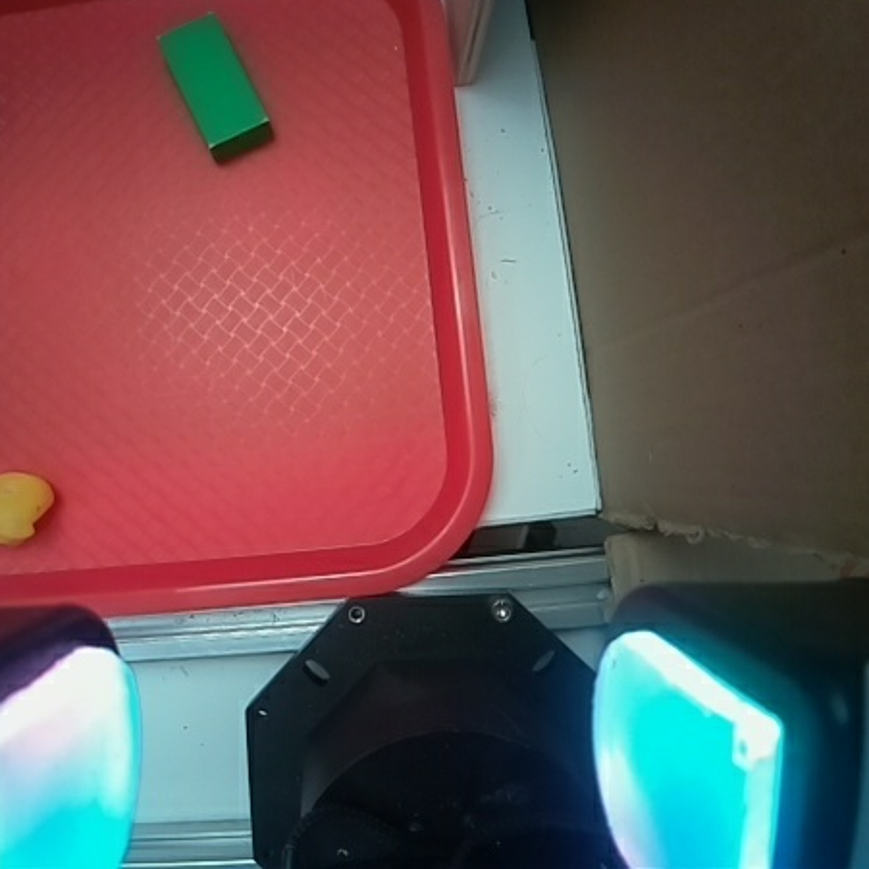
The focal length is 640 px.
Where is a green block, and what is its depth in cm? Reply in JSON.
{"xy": [214, 85], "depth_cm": 28.4}
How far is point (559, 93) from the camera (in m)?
0.271
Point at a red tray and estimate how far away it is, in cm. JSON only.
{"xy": [465, 330], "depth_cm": 26.9}
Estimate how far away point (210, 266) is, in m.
0.288
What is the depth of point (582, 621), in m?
0.279
